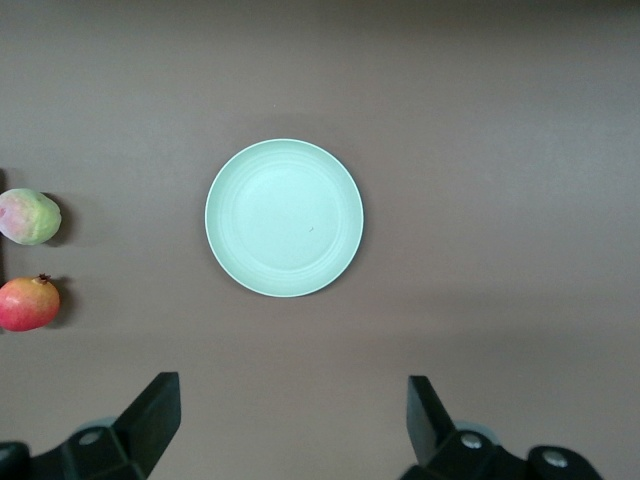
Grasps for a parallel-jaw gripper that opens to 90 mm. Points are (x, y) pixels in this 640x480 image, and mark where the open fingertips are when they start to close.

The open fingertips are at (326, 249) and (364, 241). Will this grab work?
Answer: No

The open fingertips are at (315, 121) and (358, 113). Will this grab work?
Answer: No

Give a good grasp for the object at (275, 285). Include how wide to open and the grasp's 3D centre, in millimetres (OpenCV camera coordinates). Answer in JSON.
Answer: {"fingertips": [[277, 302], [280, 269]], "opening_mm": 49, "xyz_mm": [-65, 65, 572]}

